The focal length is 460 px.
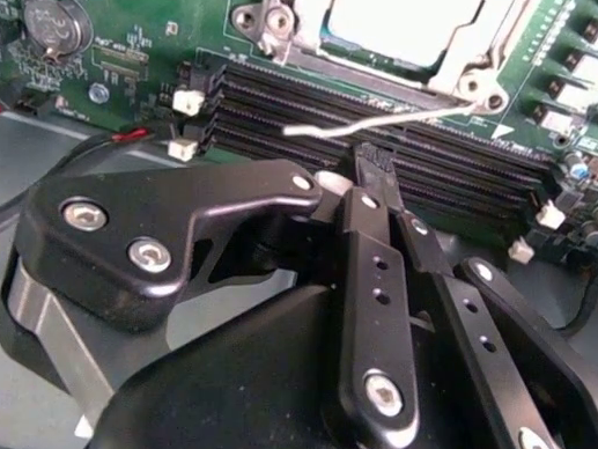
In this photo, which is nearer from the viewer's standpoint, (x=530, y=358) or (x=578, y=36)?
(x=530, y=358)

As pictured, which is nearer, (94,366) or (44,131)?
(94,366)

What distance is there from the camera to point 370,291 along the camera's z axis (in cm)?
8.4

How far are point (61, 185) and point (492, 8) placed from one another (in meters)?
0.130

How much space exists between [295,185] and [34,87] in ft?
0.454

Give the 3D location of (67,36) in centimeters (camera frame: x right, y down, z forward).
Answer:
(-8.3, -6.8, 16.4)

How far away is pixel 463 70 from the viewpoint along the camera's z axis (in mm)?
150

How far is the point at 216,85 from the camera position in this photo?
0.162m

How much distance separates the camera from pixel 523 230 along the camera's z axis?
0.179 meters

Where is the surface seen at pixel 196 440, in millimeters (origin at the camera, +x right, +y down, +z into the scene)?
(-12, 26, 56)

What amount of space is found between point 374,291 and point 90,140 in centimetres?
11.7

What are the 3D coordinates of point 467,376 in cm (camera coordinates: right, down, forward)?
(2.8, 2.5, 7.6)

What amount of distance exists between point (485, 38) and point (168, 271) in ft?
0.412

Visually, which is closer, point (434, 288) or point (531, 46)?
point (434, 288)

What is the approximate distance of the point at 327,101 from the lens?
0.549 ft

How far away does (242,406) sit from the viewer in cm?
6.2

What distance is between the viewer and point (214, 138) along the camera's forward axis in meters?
0.183

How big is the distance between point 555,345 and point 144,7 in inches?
6.40

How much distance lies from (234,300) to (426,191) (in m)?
0.091

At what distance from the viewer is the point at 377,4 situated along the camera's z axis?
138mm

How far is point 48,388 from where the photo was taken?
0.118m

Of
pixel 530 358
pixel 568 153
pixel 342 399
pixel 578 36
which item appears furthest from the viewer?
pixel 568 153

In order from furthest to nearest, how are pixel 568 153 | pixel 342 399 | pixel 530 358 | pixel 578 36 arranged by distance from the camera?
pixel 568 153, pixel 578 36, pixel 530 358, pixel 342 399
